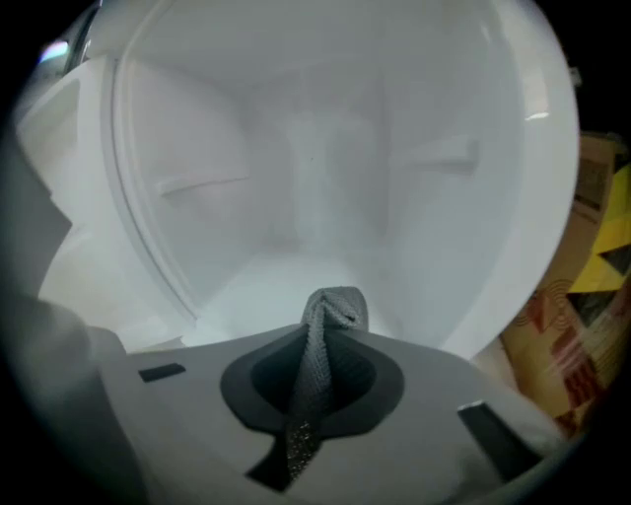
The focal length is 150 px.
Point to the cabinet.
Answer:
(297, 177)

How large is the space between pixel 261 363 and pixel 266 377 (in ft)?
0.036

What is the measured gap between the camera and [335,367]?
78mm

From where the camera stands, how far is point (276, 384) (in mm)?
64

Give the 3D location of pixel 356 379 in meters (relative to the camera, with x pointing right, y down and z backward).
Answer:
(0.021, 0.068, -0.063)

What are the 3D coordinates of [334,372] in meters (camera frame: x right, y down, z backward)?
(0.012, 0.078, -0.079)

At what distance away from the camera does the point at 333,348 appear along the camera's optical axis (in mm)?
80

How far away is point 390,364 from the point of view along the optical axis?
0.051m

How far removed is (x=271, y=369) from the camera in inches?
2.38

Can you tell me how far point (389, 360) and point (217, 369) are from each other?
73 mm

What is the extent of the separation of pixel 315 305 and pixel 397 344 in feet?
0.201

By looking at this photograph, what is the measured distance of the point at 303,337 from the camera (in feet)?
0.280

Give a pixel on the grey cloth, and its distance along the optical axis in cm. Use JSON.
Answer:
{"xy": [333, 312], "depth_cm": 10.3}

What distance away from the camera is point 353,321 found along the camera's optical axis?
0.101 meters

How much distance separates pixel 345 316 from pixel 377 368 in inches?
2.08

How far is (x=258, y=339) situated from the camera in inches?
2.79
